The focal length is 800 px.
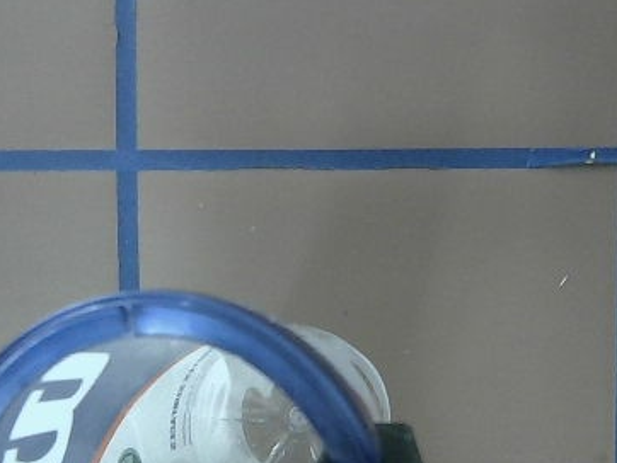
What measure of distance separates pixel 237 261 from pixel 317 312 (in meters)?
0.045

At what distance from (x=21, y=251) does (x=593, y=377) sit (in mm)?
280

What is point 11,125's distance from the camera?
37.8cm

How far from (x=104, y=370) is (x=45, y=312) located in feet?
0.694

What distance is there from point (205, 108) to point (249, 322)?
0.250 m

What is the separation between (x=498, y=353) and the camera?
1.246 ft

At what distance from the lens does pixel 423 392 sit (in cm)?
37.8

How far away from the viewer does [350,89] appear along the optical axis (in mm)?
382

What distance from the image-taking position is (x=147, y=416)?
0.619 ft

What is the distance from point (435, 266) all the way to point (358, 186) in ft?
0.174

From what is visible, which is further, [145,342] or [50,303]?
[50,303]

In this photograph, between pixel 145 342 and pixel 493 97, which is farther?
pixel 493 97

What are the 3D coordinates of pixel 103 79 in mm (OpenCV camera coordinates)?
(-97, -72, 379)

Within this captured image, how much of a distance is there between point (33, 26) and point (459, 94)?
0.666ft

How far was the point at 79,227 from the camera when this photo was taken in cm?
37.7

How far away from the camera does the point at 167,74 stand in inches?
14.97

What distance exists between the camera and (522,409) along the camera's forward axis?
1.245ft

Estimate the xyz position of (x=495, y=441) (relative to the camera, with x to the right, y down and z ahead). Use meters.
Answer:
(0.090, 0.101, 0.378)

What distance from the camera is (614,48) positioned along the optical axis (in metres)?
0.385

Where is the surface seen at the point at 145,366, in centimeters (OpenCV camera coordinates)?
(-3.8, 3.2, 18.6)
